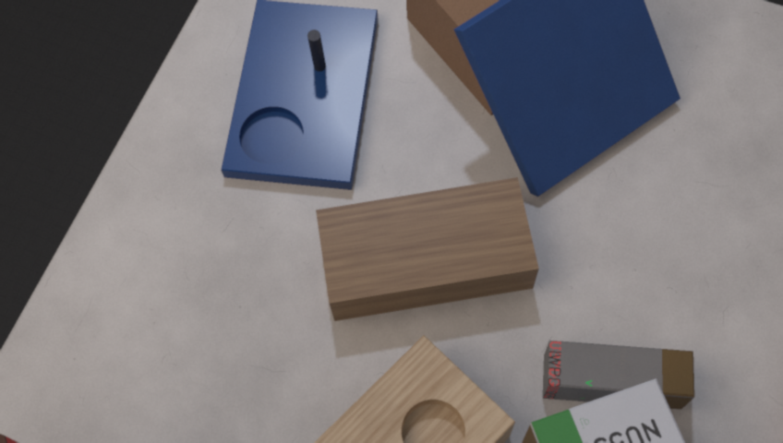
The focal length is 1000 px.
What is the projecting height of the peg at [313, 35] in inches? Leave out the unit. 1.1
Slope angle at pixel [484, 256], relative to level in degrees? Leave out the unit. 0
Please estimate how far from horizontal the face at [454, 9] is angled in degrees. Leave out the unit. 0
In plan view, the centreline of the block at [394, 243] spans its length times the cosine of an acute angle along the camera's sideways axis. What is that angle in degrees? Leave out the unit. 9
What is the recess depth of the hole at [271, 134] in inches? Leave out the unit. 0.2
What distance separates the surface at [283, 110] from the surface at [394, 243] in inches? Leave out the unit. 3.9
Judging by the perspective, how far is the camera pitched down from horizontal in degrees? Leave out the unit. 67
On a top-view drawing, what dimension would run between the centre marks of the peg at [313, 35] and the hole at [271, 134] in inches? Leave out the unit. 1.8
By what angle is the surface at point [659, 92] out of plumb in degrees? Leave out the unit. 45
